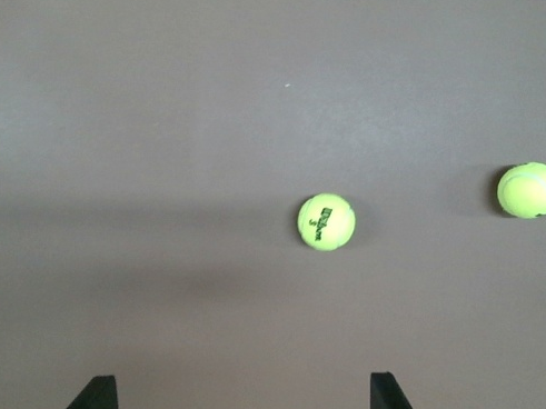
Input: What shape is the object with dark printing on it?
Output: It is round, like a sphere.
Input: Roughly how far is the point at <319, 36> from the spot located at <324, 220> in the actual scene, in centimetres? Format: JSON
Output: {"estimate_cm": 22.4}
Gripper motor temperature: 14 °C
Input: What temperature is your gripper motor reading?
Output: My gripper motor reads 14 °C.
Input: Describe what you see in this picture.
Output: Two yellow-green tennis balls rest on a plain grey surface, one near the middle and one cut off by the right edge, with two dark gripper tips showing at the bottom.
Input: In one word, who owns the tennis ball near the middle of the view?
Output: Unknown
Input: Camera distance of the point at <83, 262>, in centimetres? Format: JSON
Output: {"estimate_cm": 56.1}
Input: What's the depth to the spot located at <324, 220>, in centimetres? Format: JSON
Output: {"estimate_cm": 49.8}
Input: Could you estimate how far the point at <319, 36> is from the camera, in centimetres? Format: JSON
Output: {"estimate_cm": 52.8}
